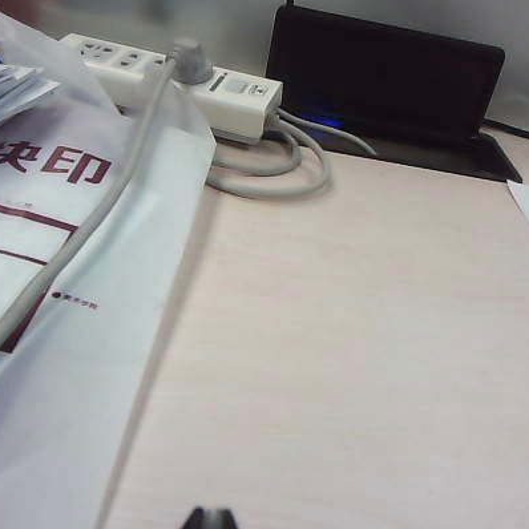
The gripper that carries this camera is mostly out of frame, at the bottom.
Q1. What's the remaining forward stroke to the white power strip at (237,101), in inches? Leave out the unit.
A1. 16.4

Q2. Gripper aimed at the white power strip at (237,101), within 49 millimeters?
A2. Yes.

